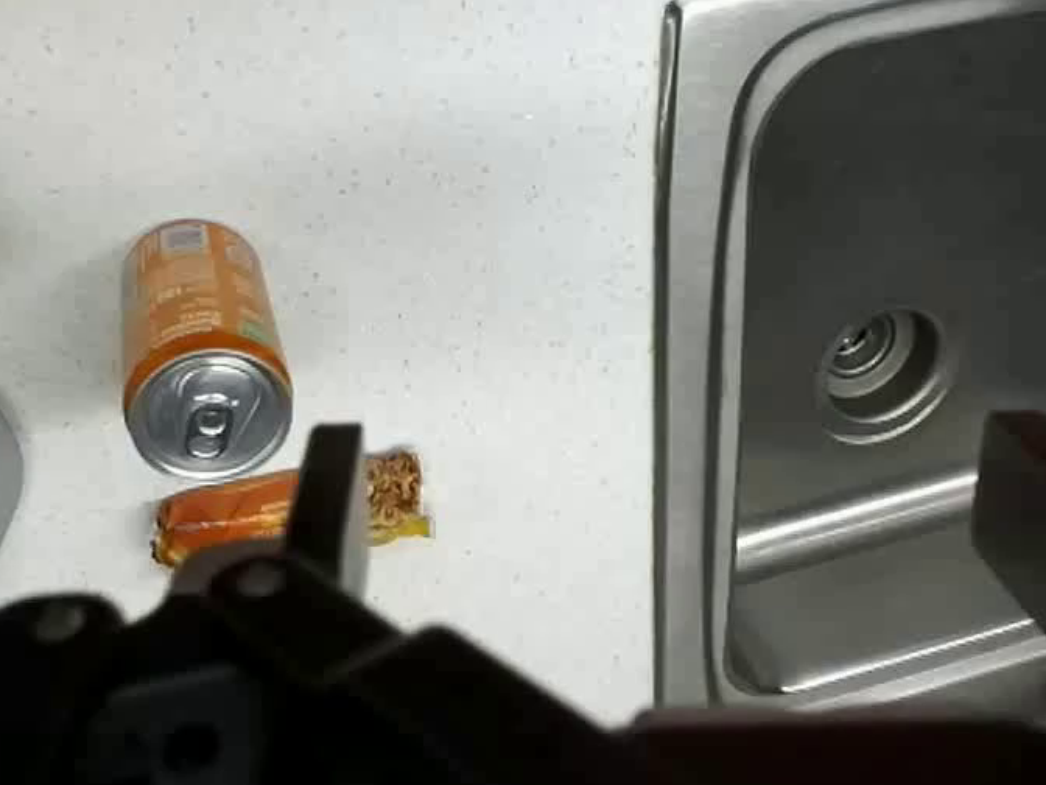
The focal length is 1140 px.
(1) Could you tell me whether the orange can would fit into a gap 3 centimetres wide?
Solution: no
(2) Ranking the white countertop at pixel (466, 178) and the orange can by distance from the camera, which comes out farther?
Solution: the white countertop
